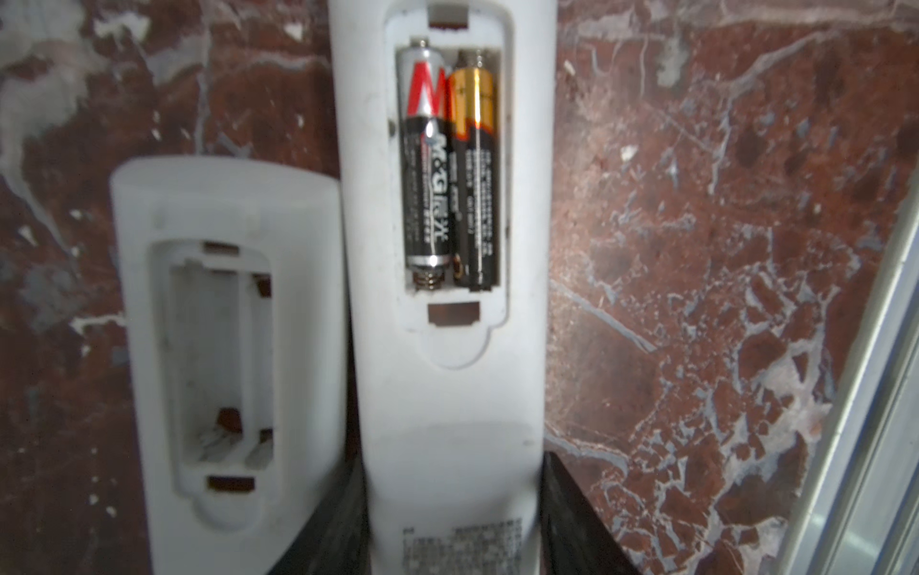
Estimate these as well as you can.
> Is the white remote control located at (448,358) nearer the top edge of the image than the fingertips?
Yes.
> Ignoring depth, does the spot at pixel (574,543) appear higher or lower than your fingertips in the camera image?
In the camera image, the spot at pixel (574,543) appears lower than the fingertips.
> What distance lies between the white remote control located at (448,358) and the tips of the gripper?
My estimate: 39 mm.
